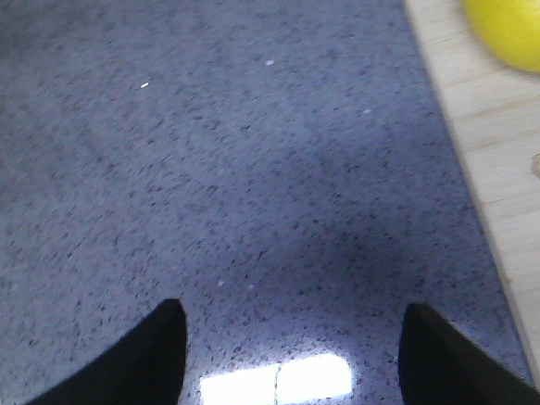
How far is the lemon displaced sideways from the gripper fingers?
Something like 0.115 metres right.
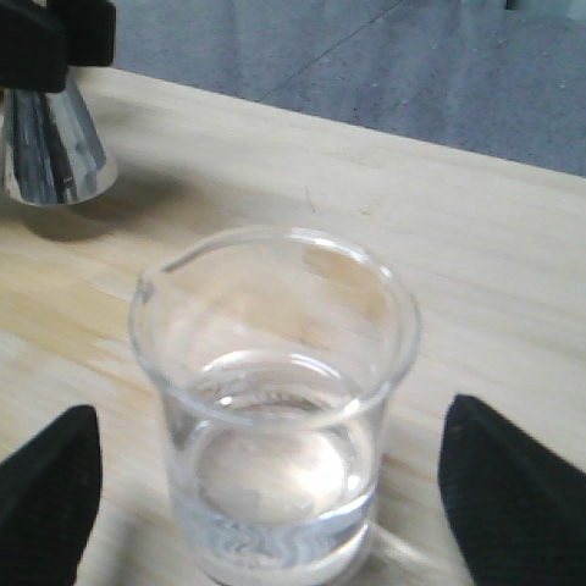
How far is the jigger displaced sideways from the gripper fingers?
Something like 0.074 metres left.
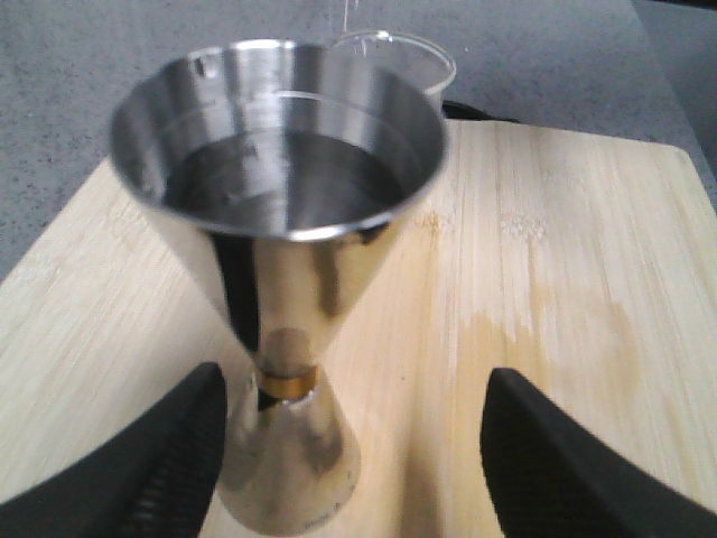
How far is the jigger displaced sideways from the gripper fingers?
Something like 0.014 metres left.
